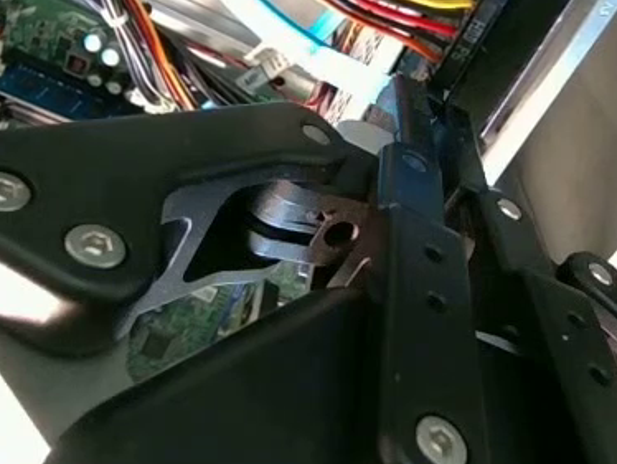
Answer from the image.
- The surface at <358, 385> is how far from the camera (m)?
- Approx. 0.077 metres
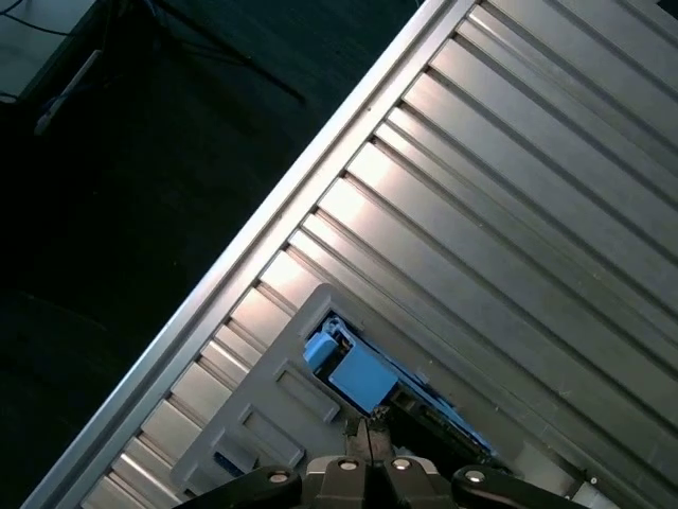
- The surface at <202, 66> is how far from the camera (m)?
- Approx. 1.160 metres
